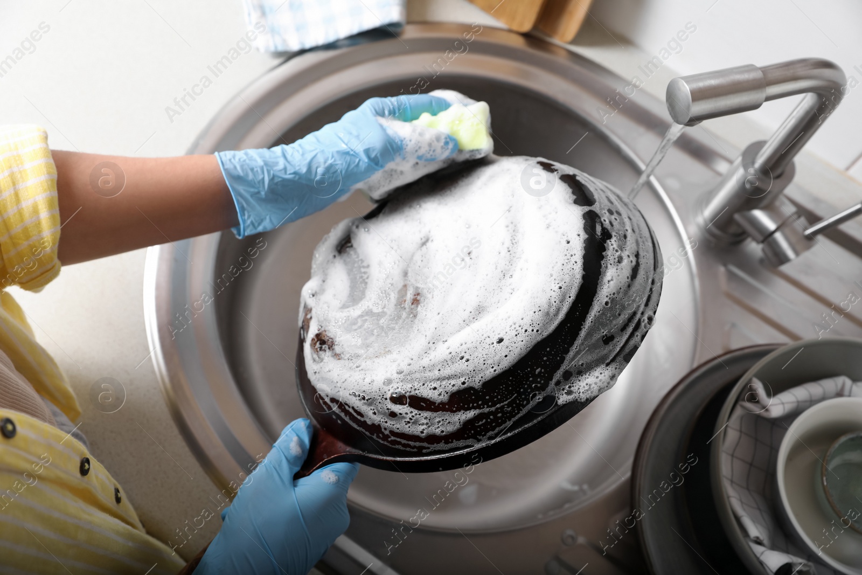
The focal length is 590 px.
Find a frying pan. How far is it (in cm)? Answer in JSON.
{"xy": [504, 385], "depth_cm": 41.5}
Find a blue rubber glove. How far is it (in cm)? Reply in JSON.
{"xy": [322, 163], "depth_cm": 52.4}
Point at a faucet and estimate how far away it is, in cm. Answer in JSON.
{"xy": [761, 158], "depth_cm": 50.1}
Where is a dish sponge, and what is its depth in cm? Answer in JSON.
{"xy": [462, 124], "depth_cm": 51.9}
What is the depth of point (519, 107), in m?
0.643
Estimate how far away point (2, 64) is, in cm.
62.0
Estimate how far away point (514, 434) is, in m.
0.414
